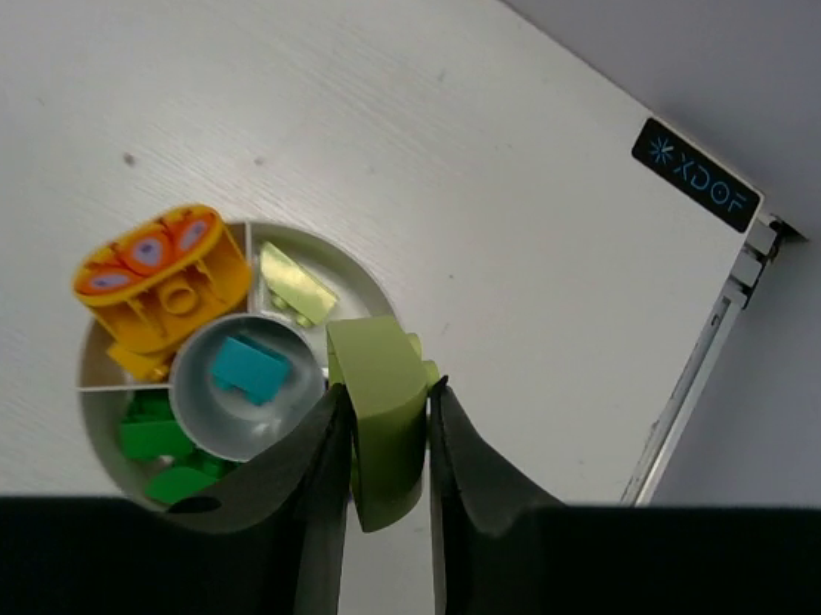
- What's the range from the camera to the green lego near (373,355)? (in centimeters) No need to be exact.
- 15 centimeters
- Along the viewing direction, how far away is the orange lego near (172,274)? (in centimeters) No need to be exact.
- 23 centimeters
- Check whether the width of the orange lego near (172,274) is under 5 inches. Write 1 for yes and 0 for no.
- 1
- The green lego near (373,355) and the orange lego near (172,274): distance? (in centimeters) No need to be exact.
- 12 centimeters
